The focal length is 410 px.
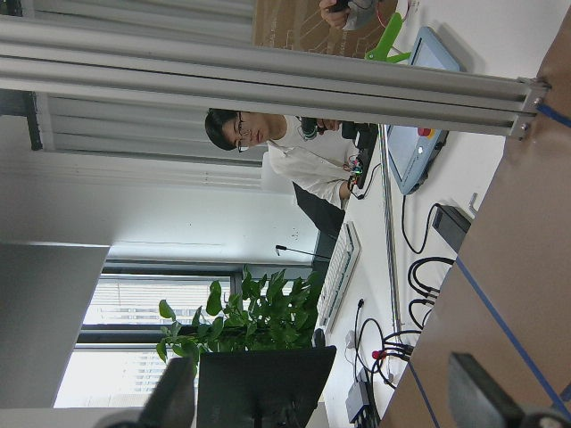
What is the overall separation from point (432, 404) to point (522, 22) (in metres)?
0.610

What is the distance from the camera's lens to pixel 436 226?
0.769 m

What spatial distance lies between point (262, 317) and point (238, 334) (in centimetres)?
21.2

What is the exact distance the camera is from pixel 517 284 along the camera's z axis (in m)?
0.499

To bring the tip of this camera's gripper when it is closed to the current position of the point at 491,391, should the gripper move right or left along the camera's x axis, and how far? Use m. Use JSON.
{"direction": "right", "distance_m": 0.045}

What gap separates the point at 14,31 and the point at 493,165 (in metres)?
0.656

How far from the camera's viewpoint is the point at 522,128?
48.1cm

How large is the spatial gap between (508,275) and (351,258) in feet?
2.468

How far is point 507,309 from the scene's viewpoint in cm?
51.5

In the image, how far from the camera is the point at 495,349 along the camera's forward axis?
53.1 centimetres

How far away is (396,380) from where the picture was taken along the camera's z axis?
36.70 inches

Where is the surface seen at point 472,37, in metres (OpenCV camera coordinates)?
(0.330, -0.314, 0.738)

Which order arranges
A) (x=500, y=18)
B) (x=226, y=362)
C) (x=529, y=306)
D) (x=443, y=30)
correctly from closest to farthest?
(x=529, y=306) → (x=500, y=18) → (x=443, y=30) → (x=226, y=362)

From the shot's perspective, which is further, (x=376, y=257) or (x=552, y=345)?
(x=376, y=257)

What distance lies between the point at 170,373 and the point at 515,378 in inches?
19.64

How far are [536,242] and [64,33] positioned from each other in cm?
53.5

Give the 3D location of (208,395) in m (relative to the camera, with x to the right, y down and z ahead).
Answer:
(-0.192, 0.440, 1.006)

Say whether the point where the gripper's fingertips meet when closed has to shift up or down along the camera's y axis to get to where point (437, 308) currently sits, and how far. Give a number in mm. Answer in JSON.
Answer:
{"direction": "down", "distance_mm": 94}

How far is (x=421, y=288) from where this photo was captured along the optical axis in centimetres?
80.0

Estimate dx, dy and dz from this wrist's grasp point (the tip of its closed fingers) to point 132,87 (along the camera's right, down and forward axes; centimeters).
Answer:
(-16.5, -18.2, 24.9)

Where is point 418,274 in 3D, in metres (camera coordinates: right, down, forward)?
(0.276, 0.126, 0.871)

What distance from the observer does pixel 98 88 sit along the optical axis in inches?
15.82

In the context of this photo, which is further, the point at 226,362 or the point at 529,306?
the point at 226,362

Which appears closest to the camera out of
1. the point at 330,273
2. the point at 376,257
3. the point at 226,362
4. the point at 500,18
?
the point at 500,18

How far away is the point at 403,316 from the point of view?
3.013 feet

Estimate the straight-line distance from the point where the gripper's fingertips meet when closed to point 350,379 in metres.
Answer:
1.209
